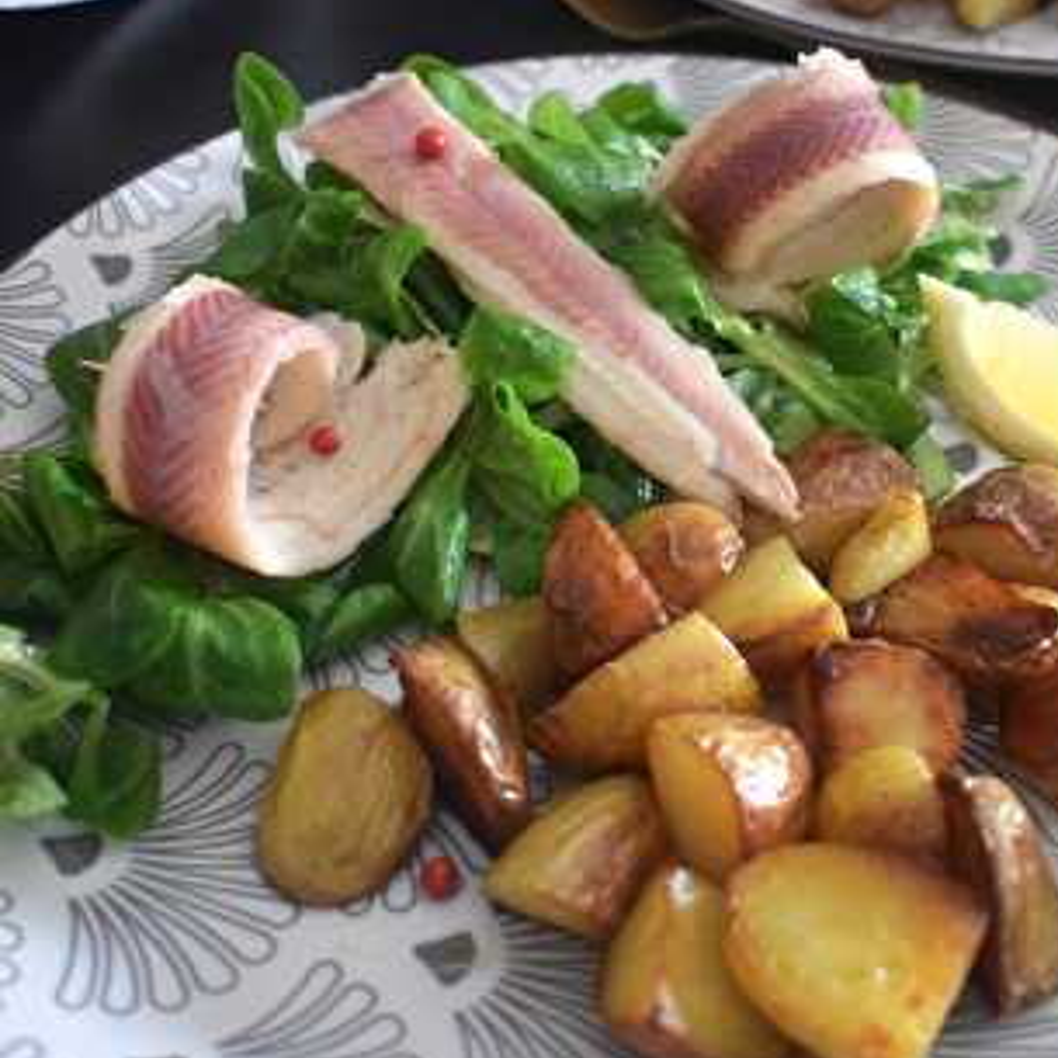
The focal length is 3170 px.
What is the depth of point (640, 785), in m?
0.523
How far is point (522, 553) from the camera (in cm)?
57.7
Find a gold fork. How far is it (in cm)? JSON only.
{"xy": [681, 15], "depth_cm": 75.8}
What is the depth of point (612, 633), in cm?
54.2
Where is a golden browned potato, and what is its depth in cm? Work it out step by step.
Pixel: (855, 955)
Opposite edges: (737, 875), (945, 1018)
Size in the image = √((945 − 737)² + (1018 − 875)²) = 252 px
Actual size ≈ 3.9 cm
Depth = focal length × actual size ÷ size in the image = 3170 × 3.9 ÷ 252 = 49.1 cm
